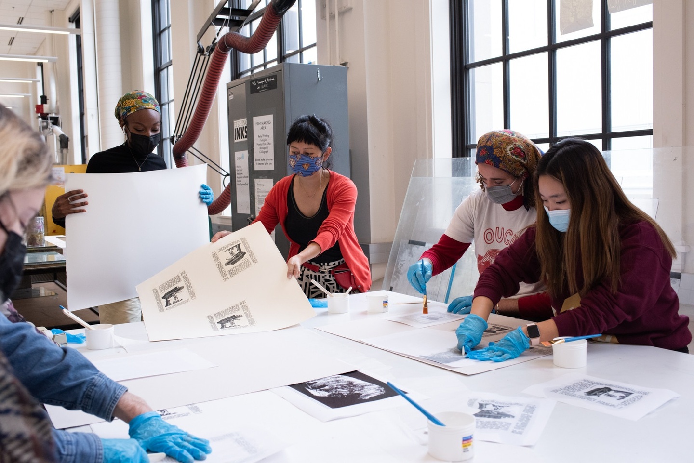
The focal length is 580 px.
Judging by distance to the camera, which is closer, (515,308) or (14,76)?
(515,308)

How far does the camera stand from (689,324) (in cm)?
219

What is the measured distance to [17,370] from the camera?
36.3 inches

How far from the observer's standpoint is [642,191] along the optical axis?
223 cm

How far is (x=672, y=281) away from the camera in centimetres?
213

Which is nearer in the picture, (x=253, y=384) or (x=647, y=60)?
(x=253, y=384)

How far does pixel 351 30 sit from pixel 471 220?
190cm

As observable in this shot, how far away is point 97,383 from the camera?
0.98 meters

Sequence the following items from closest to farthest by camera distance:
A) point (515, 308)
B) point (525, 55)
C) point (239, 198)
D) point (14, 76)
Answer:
point (515, 308), point (525, 55), point (239, 198), point (14, 76)

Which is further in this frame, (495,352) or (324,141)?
(324,141)

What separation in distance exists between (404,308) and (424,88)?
1659 millimetres

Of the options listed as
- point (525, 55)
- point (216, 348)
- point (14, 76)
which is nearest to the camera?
point (216, 348)

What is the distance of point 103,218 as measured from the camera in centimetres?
221

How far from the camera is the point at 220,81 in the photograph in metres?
5.81

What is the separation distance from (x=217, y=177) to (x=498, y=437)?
17.8 ft

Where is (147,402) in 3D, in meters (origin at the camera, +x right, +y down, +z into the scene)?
(-0.42, 0.36, 1.22)

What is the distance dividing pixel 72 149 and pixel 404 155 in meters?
8.82

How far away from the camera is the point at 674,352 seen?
58.8 inches

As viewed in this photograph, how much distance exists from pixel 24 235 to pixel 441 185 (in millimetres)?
2497

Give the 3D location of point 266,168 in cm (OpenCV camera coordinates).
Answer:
(-52, -41, 375)

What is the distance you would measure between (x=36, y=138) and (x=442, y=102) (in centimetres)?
292

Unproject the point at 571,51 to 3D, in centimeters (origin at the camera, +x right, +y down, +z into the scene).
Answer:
(108, -87, 279)

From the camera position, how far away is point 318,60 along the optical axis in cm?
402
